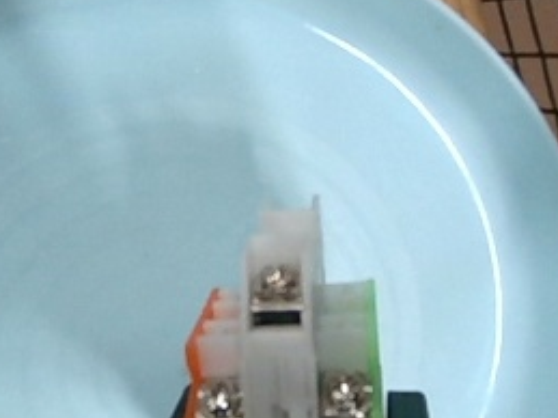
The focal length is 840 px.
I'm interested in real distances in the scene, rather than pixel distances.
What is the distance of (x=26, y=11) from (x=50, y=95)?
0.056 ft

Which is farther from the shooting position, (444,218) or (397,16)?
(444,218)

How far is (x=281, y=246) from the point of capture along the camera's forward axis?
136mm

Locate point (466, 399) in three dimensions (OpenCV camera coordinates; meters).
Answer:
(0.045, 0.046, 0.201)

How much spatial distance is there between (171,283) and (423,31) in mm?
75

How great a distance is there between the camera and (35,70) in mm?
164

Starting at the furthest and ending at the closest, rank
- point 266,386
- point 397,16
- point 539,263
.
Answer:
point 539,263 > point 397,16 > point 266,386

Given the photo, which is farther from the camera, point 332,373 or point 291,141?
point 291,141

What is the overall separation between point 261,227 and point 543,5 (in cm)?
7.6

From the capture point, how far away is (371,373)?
0.131 m

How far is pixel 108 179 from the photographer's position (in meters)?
0.174

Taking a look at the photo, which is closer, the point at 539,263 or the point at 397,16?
the point at 397,16

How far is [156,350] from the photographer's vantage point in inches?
7.21

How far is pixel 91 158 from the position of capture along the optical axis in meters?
0.172

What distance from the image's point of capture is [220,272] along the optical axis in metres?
0.183

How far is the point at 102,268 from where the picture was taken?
0.177m

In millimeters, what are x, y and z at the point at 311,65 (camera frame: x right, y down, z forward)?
(7, -30, 175)

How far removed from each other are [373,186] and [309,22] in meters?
0.039

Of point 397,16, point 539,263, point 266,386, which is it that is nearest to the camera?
point 266,386

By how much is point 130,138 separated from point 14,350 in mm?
49

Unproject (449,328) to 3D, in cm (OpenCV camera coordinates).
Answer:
(4.0, 2.8, 19.6)

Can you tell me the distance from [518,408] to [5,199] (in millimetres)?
124

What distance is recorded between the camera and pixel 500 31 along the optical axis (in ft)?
0.608
